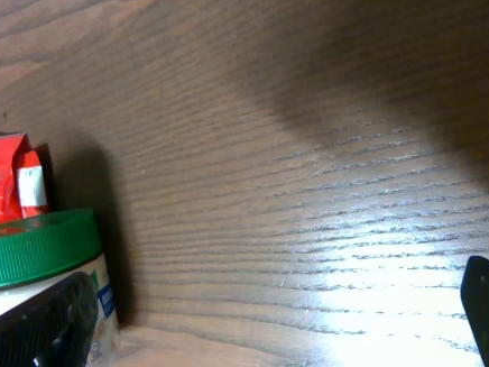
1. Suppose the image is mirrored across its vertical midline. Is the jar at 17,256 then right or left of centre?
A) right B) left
A)
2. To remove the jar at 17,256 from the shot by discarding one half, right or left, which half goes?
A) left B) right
A)
